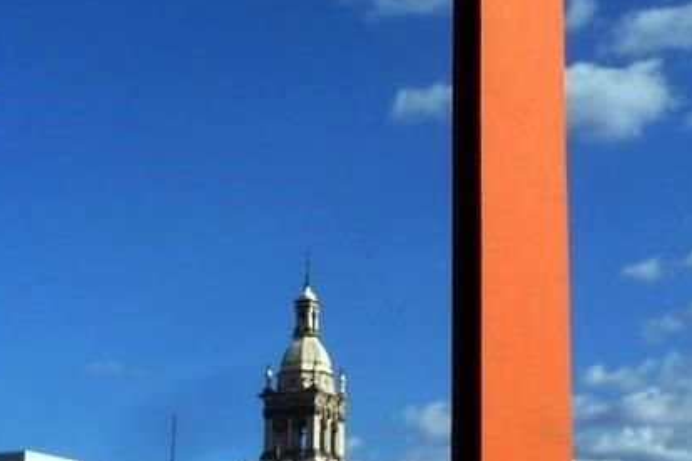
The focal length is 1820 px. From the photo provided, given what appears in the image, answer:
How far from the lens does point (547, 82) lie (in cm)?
4943

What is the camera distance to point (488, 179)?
45.1 m

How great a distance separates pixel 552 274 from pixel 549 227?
1268 millimetres

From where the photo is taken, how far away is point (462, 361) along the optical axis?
43.9m

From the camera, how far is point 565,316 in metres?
48.7

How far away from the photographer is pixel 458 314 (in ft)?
145

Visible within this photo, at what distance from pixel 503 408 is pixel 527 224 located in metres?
5.40

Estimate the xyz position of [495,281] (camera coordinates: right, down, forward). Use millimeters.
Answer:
(3675, 1259, 44686)

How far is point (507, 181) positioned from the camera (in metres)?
46.2

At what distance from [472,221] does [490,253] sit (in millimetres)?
915

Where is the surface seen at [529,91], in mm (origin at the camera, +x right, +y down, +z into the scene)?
(4873, -3716, 48216)

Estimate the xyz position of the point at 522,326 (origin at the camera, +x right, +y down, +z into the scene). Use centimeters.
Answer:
(445, 243, 4588)

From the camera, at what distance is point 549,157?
48984 mm

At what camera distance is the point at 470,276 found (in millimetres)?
44172

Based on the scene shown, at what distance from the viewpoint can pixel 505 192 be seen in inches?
1811
